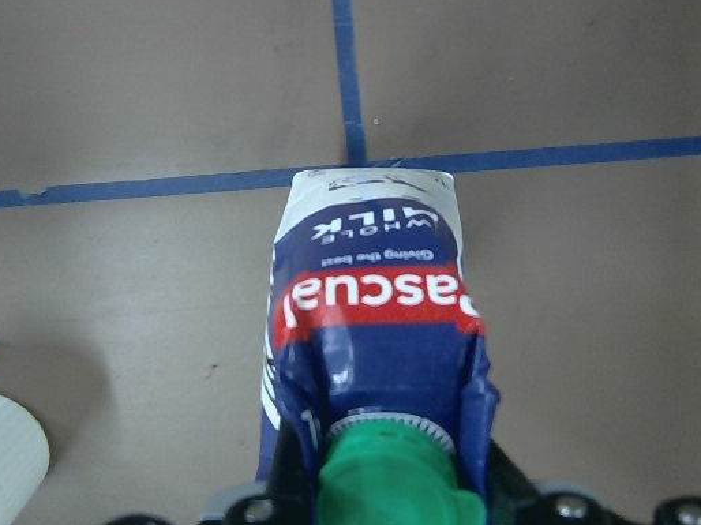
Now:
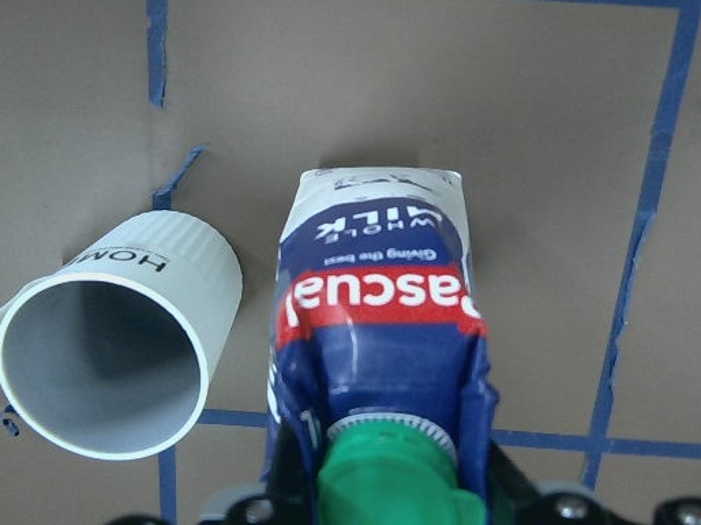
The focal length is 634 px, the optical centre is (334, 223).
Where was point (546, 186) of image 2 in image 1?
hidden
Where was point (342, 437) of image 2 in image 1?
moved
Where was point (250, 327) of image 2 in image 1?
[66, 480]
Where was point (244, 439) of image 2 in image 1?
out of view
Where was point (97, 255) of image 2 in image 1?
out of view
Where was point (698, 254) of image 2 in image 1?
hidden
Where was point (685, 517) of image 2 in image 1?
on the gripper
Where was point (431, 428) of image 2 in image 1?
moved
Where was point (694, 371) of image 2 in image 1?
hidden
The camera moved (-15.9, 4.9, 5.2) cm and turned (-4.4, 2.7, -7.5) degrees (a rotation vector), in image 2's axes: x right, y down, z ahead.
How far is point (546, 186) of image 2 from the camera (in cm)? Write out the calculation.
Same point in image 1: hidden, so can't triangulate
Depth ≈ 31.3 cm
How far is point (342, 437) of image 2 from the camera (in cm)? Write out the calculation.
Same point in image 1: it moved, so can't triangulate
Depth ≈ 14.6 cm
